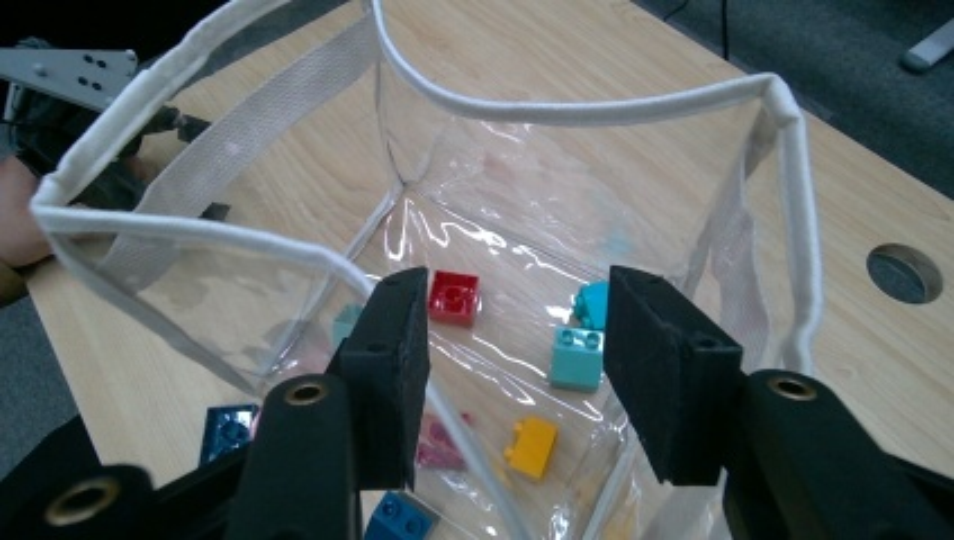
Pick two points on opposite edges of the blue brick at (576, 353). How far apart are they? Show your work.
Actual size: about 3.8 cm
Endpoints: (574, 387), (579, 329)
Size in pixels = sqrt((579 - 574)^2 + (387 - 329)^2) = 58 px
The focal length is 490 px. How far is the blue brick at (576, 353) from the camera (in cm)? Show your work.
Distance from the camera = focal length * actual size / size in pixels = 490 * 3.8 / 58 = 32.1 cm
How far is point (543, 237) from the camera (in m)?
0.380
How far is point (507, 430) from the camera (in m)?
0.317
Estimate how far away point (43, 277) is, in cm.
38.6
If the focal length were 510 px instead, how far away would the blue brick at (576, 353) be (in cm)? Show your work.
Distance from the camera = focal length * actual size / size in pixels = 510 * 3.8 / 58 = 33.4 cm
